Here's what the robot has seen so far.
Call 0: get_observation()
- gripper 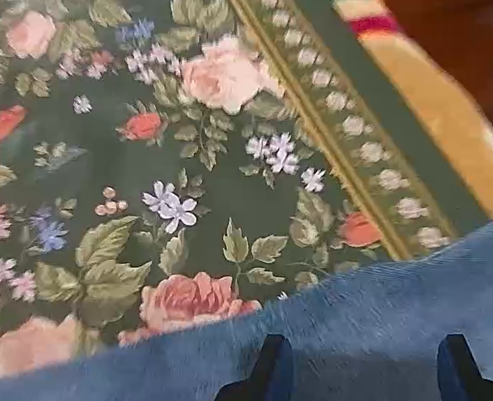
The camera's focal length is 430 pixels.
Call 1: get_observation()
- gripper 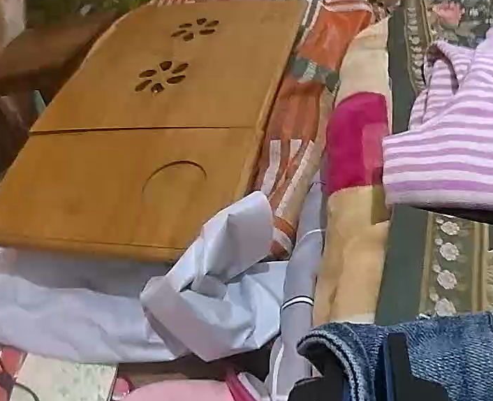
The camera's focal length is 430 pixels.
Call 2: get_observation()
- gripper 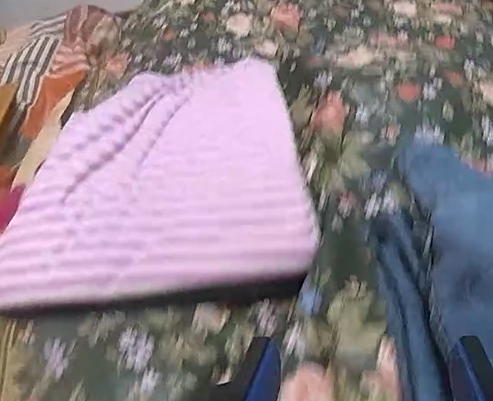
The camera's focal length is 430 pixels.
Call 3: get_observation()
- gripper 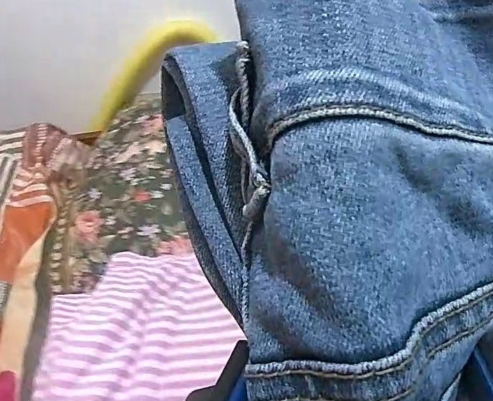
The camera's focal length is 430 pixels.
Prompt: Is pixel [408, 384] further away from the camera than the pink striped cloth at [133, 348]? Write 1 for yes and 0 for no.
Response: 0

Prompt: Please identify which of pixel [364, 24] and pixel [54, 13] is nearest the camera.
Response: That would be pixel [364, 24].

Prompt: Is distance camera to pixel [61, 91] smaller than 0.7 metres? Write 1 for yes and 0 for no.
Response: 0

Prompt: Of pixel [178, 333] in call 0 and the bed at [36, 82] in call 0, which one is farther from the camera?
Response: Farther: the bed at [36, 82] in call 0

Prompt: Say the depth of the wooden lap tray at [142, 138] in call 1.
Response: Around 0.475 metres.

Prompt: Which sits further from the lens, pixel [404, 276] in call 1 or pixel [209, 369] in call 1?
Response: My answer is pixel [209, 369] in call 1.

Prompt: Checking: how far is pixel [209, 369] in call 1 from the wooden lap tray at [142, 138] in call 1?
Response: ~0.258 metres

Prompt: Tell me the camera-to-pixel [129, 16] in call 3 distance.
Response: Around 1.315 metres.

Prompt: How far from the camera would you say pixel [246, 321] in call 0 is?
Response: 0.153 metres from the camera.

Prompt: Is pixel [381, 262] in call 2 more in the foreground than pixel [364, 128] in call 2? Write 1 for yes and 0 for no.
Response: 1

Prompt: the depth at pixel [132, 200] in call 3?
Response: Roughly 0.594 metres.

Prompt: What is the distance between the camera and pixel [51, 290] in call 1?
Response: Depth: 0.461 metres.

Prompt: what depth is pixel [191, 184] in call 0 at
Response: Maybe 0.211 metres.

